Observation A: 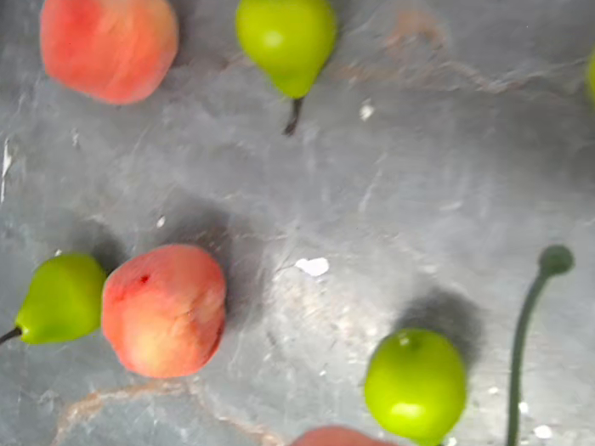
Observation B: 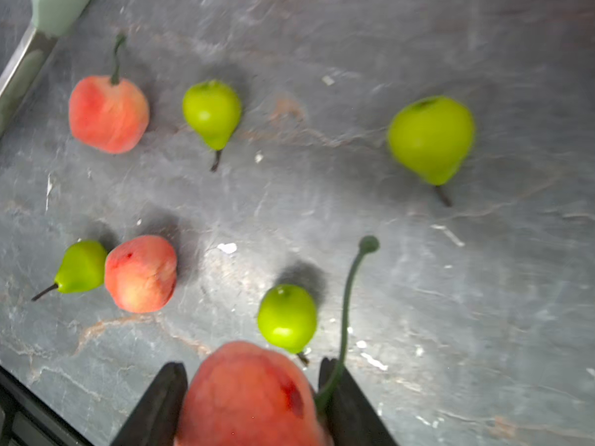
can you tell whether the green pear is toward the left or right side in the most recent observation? left
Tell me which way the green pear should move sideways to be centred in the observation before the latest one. right
